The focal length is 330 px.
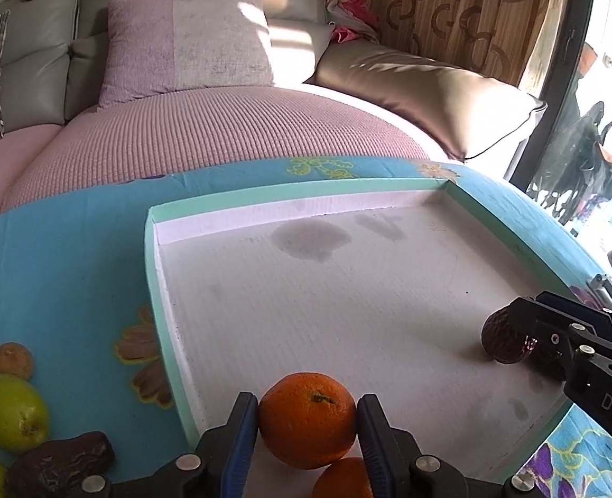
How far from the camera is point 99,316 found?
164 mm

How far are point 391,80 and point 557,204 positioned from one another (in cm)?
100.0

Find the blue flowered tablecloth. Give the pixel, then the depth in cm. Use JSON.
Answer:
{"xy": [34, 271], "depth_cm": 18.1}

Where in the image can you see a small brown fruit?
(13,360)

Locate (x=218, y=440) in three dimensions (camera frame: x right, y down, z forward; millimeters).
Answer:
(-26, 54, 78)

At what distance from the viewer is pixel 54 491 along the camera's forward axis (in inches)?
2.72

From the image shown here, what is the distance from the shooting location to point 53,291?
17.1cm

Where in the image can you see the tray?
[172, 314]

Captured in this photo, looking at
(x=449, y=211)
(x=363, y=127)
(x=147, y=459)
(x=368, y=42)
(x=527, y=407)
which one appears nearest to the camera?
(x=147, y=459)

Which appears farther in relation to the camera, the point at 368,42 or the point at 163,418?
the point at 368,42

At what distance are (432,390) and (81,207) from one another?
0.312 meters

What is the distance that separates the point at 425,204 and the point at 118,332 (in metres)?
0.297

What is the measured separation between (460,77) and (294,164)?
1.648 ft

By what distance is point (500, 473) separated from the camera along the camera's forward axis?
0.365 ft

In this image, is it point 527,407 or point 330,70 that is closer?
point 527,407

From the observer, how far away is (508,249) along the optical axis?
267 mm

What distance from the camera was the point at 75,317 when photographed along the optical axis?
16.0 cm

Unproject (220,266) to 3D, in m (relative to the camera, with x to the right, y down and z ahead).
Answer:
(-0.056, 0.011, 0.206)

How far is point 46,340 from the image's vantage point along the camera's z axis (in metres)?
0.143

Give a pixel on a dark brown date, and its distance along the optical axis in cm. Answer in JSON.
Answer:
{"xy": [58, 472], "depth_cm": 7.5}

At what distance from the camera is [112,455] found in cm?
9.9
